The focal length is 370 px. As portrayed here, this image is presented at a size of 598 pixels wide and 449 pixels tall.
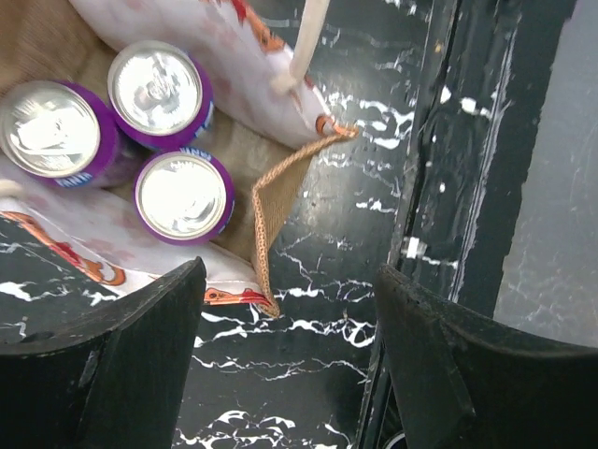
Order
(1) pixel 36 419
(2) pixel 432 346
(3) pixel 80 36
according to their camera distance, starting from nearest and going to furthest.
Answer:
(1) pixel 36 419 < (2) pixel 432 346 < (3) pixel 80 36

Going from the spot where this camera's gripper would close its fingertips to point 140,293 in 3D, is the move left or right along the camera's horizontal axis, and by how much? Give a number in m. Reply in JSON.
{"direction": "left", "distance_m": 0.043}

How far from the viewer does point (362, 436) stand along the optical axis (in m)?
0.390

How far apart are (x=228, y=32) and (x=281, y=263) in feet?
0.680

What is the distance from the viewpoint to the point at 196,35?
243 mm

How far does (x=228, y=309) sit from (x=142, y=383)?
10.44 inches

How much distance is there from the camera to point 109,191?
0.324 m

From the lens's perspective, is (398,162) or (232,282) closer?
(232,282)

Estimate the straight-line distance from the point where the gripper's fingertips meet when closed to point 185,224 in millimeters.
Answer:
105

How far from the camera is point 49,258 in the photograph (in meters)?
0.323

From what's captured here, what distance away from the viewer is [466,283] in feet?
1.293

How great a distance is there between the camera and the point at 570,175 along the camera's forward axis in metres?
0.405

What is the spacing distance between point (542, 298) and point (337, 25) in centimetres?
37.1

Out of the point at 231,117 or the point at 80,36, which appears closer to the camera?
the point at 80,36

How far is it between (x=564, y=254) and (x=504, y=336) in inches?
16.81

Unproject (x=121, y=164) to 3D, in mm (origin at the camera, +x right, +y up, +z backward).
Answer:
(-123, 45, -264)

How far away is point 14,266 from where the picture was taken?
318 mm

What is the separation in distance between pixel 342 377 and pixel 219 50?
12.71 inches

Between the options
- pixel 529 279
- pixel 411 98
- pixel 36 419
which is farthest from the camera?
pixel 529 279

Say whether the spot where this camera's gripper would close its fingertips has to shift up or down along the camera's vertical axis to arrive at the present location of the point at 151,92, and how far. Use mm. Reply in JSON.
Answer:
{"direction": "up", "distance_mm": 100}

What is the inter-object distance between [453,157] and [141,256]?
316 millimetres

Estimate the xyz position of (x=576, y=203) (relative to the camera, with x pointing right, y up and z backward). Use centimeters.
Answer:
(32.1, 2.7, -41.0)

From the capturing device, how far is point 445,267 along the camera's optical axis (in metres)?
0.390

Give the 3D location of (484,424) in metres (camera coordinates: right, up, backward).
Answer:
(0.035, -0.036, -0.066)

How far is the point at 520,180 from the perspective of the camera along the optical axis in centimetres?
39.5

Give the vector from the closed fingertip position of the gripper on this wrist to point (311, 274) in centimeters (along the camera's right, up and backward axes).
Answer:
(2.1, -2.8, -21.5)

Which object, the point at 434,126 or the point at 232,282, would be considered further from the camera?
the point at 434,126
